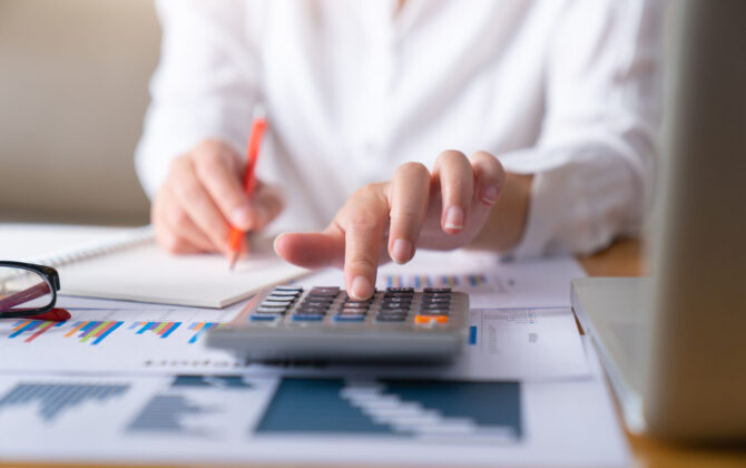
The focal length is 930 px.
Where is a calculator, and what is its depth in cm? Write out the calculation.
Location: (349, 327)
Endpoints: (208, 333), (467, 322)
Size in pixels = √((467 − 208)² + (333 − 322)²) = 259 px
Real size ≈ 11.8 cm
Depth = focal length × real size ÷ size in pixels = 930 × 11.8 ÷ 259 = 42.4 cm
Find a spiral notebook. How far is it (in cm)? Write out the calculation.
Location: (163, 271)
Endpoints: (27, 260), (303, 273)
Size in pixels = √((303 − 27)² + (273 − 260)²) = 276 px
Real size ≈ 18.4 cm
Depth = focal length × real size ÷ size in pixels = 930 × 18.4 ÷ 276 = 62.0 cm
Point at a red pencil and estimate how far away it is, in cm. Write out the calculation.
Location: (248, 175)
Endpoints: (232, 269), (261, 106)
Size in pixels = √((261 − 232)² + (269 − 106)²) = 166 px
Real size ≈ 13.0 cm
Depth = focal length × real size ÷ size in pixels = 930 × 13.0 ÷ 166 = 72.8 cm
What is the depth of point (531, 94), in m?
0.877
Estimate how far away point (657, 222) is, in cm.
34.6
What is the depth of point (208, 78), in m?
0.884
